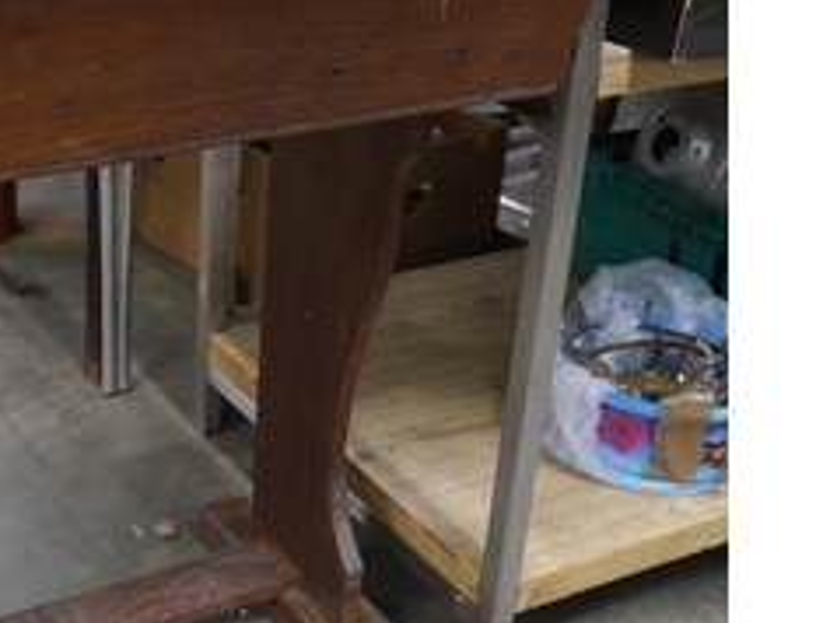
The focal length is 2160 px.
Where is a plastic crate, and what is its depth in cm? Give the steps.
Position in the image: (646, 222)
Edges: (583, 190), (726, 260)
Size in pixels = √((726 - 583)² + (260 - 190)²) = 159 px
Physical size ≈ 17.8 cm
Distance from the camera = focal length × physical size / size in pixels = 2160 × 17.8 / 159 = 241.8 cm
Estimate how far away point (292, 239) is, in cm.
207.0
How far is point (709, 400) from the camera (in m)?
2.089
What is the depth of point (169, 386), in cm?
258.0
